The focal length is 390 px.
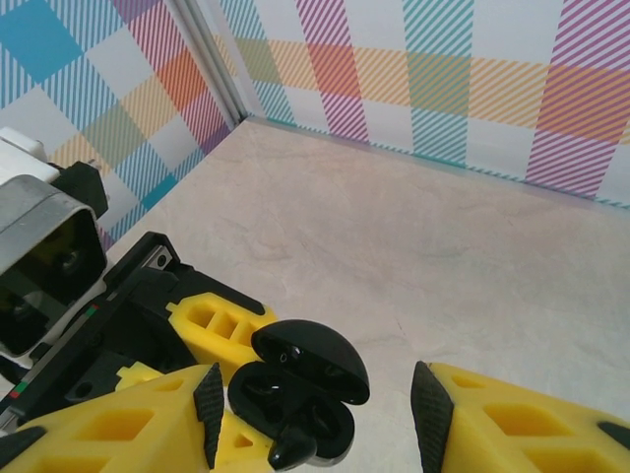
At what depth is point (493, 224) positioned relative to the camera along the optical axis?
1.679ft

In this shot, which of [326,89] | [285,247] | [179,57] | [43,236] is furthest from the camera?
[179,57]

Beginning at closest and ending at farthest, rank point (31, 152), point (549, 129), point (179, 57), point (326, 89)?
1. point (31, 152)
2. point (549, 129)
3. point (326, 89)
4. point (179, 57)

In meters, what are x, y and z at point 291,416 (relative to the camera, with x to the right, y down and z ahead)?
(-0.006, 0.062, 0.134)

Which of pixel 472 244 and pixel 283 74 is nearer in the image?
pixel 472 244

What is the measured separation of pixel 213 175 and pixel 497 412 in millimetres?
721

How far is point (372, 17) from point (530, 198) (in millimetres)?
322

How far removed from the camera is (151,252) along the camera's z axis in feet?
0.61

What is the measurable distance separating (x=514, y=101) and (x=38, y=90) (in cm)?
67.4

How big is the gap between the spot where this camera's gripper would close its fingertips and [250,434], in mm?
56

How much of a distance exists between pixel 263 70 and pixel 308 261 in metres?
0.40

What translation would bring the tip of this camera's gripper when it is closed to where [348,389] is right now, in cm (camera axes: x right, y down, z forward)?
(1.2, 1.8, 4.3)

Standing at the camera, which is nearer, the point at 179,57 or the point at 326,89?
the point at 326,89

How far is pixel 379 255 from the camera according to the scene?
0.53m

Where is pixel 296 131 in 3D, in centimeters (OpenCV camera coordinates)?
(-2.7, -21.3, 77.4)

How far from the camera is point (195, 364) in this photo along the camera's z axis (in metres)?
0.17

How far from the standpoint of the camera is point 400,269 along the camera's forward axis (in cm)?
50.8

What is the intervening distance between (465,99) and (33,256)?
0.53 metres

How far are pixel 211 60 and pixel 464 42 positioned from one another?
50.5cm

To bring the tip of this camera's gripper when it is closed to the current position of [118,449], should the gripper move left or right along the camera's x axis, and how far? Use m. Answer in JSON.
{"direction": "left", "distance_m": 0.030}

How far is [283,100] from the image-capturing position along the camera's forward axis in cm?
75.7

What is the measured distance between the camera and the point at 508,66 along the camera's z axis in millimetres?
452

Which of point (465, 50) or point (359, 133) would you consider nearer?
point (465, 50)

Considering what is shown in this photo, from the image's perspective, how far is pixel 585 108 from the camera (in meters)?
0.44

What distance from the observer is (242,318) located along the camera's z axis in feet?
0.52

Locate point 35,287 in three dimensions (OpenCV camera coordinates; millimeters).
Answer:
(-92, 16, 128)

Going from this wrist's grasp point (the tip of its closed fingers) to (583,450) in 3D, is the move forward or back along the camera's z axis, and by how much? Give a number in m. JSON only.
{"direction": "back", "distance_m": 0.037}
